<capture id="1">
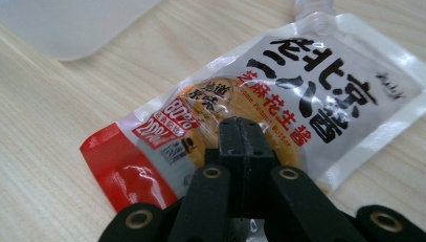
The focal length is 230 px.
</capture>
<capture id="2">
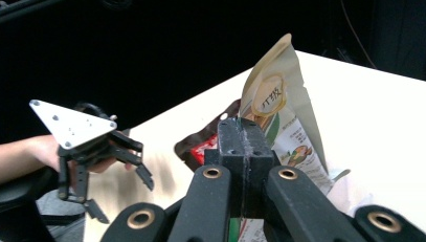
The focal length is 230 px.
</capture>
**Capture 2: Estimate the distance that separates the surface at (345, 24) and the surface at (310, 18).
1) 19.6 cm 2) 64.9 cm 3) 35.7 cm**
1) 19.6 cm

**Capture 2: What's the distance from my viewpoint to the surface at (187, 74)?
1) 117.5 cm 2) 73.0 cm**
1) 117.5 cm

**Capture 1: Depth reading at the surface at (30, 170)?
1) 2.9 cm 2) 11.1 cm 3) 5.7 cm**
2) 11.1 cm

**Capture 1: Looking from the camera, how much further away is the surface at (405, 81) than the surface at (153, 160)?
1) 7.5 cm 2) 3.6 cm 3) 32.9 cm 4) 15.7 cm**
2) 3.6 cm

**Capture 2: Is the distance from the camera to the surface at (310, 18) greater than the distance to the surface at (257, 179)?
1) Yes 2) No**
1) Yes

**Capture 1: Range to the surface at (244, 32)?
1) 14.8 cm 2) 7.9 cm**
1) 14.8 cm

